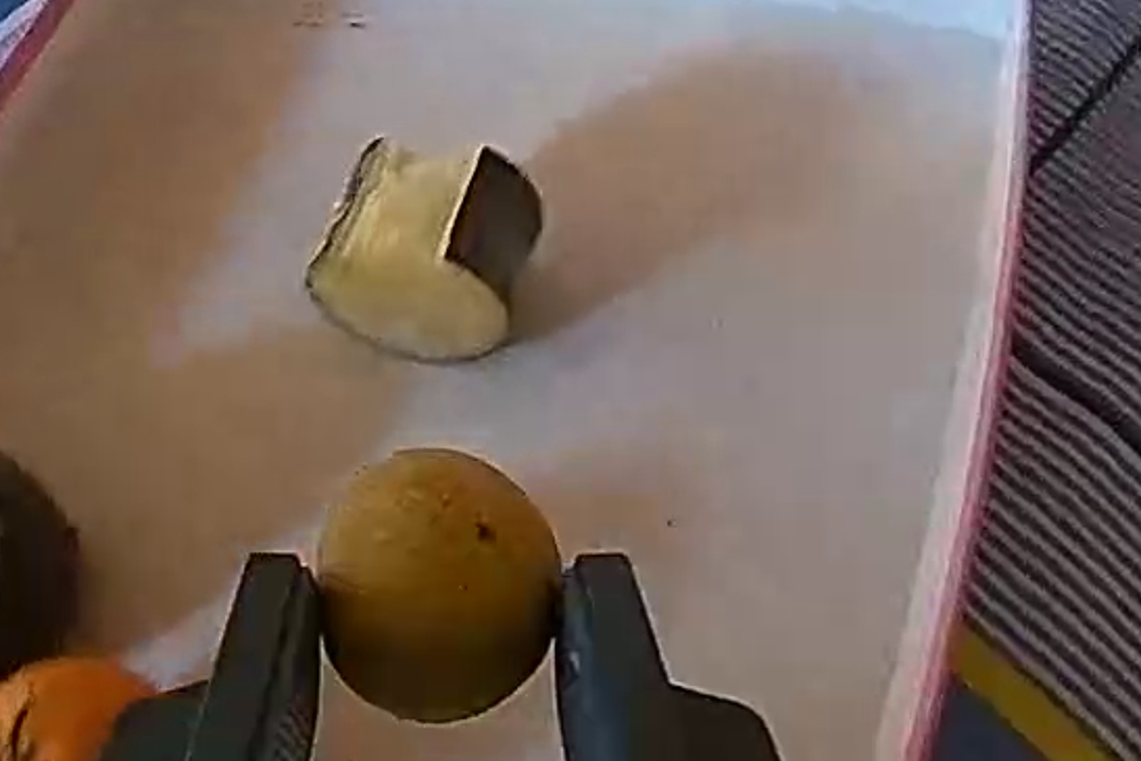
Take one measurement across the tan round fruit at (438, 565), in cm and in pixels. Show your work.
Actual size ~ 2.6 cm
Edge pixels: (438, 449), (438, 720)
Size in the image = 720 - 449 = 271 px
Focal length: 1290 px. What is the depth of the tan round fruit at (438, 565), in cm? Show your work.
Depth = focal length * actual size / size in the image = 1290 * 2.6 / 271 = 12.4 cm
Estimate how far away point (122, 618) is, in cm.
20.4
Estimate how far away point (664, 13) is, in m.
0.25
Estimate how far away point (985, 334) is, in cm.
17.4
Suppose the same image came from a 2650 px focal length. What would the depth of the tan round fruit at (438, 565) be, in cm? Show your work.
Depth = focal length * actual size / size in the image = 2650 * 2.6 / 271 = 25.4 cm
